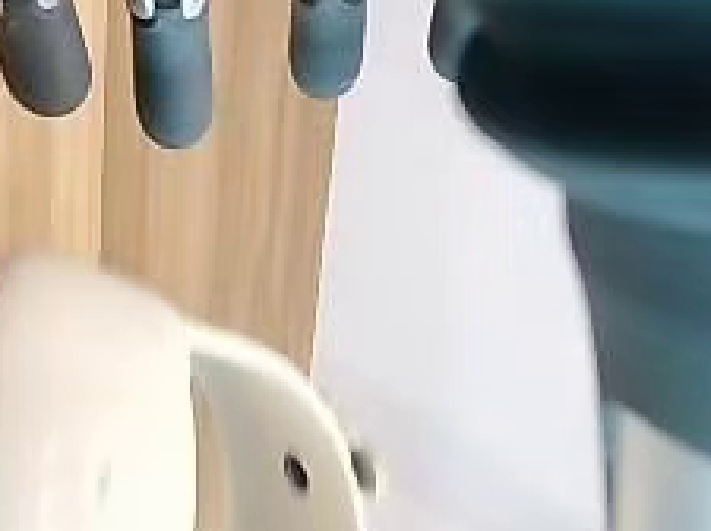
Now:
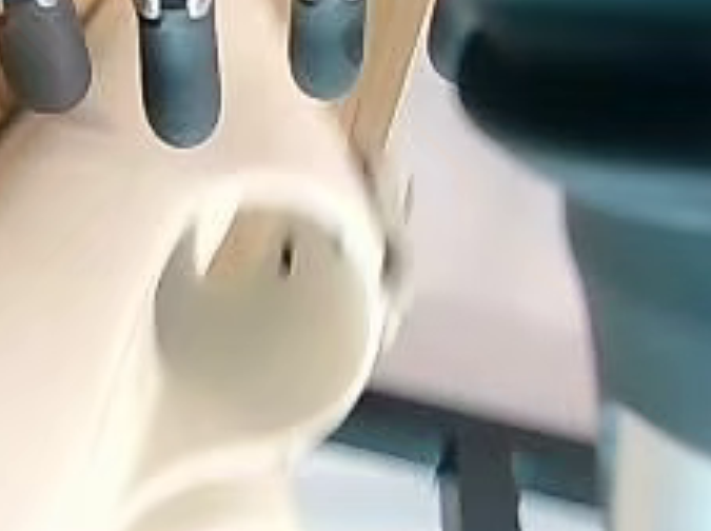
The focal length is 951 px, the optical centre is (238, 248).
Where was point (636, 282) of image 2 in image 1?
on the gripper
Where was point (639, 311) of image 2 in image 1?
on the gripper
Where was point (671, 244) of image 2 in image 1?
on the gripper
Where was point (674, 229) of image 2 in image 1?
on the gripper
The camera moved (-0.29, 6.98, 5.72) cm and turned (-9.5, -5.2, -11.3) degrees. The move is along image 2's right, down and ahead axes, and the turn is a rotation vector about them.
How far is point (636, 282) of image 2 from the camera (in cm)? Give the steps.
Match in image 1: it moves with the camera, so can't triangulate
Depth ~ 5.4 cm
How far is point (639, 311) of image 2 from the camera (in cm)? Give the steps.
Match in image 1: it moves with the camera, so can't triangulate
Depth ~ 5.5 cm
